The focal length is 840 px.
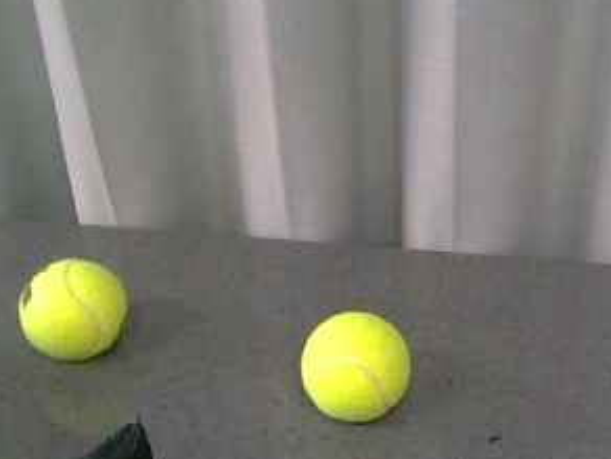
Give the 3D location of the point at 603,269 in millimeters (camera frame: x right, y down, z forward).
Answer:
(245, 32, 661)

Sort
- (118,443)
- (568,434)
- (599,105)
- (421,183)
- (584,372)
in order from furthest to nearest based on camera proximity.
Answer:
(421,183), (599,105), (584,372), (568,434), (118,443)

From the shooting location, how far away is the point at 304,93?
66.5 cm

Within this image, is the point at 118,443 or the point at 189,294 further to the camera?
the point at 189,294

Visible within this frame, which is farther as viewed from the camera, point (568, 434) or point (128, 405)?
point (128, 405)

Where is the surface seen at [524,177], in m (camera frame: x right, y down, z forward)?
(0.181, -0.044, 0.676)

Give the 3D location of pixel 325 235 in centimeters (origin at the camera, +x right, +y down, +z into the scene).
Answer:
(1.9, 0.6, 73.8)

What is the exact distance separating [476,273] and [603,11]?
224mm

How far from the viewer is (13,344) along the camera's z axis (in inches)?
24.23

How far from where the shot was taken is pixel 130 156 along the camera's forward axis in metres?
0.73

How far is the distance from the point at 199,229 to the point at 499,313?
0.30 m

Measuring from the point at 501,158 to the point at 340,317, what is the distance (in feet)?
0.76

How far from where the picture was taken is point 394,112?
0.68 m

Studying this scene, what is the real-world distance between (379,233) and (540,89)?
0.640 ft

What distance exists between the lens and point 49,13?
2.182 feet

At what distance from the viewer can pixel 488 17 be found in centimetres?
60.3

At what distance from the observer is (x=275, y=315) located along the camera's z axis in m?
0.63

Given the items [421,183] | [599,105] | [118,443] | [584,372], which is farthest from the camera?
[421,183]

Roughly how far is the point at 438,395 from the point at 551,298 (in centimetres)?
15.0

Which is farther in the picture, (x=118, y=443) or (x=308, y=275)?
(x=308, y=275)

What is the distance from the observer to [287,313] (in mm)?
630

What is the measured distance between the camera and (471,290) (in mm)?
643

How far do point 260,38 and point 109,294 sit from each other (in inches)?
8.58
